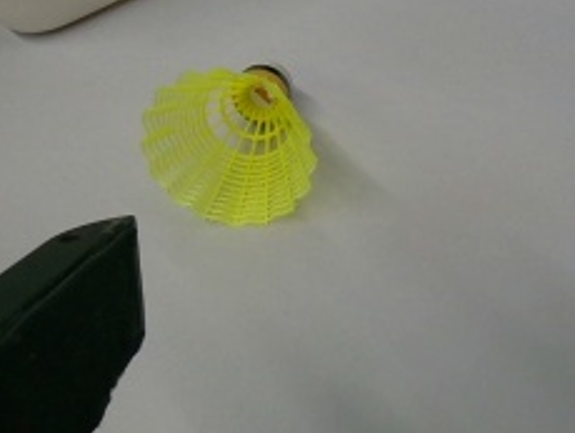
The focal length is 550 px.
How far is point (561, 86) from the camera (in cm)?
24.8
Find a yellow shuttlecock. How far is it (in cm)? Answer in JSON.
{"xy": [228, 153], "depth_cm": 23.2}
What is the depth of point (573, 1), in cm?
29.8
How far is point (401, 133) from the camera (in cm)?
24.1
